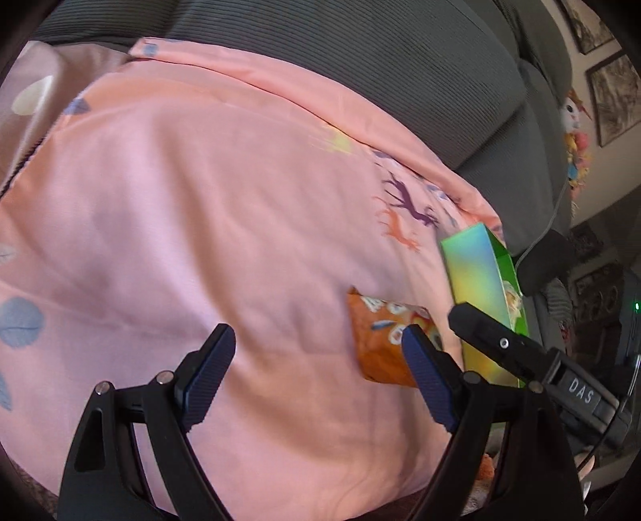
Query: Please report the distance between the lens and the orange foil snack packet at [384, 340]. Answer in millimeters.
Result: approx. 159 mm
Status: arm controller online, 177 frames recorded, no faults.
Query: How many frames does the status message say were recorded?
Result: The status message says 177 frames were recorded.
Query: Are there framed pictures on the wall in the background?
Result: Yes, there are.
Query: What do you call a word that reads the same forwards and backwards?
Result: A palindrome
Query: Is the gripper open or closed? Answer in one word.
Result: Open
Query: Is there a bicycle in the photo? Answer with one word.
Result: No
